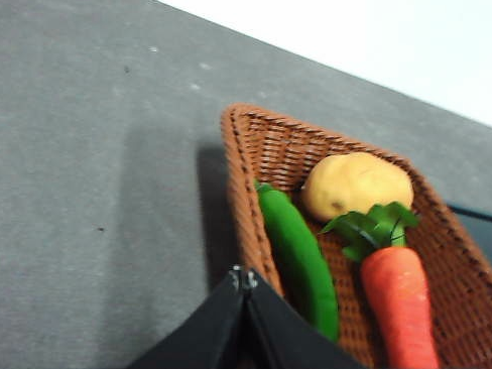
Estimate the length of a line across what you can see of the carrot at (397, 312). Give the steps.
Real span ≈ 3.5 cm
Edges: (376, 319), (429, 303)
Span in the image = √((429 - 376)² + (319 - 303)²) = 55 px
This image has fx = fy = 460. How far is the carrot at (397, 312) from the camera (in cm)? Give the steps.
Distance from the camera = focal length × real span / span in the image = 460 × 3.5 / 55 = 29.3 cm
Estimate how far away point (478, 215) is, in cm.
56.0
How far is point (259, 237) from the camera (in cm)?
24.8
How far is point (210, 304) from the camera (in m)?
0.10
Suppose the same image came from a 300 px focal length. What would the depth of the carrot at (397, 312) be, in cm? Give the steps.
Distance from the camera = focal length × real span / span in the image = 300 × 3.5 / 55 = 19.1 cm
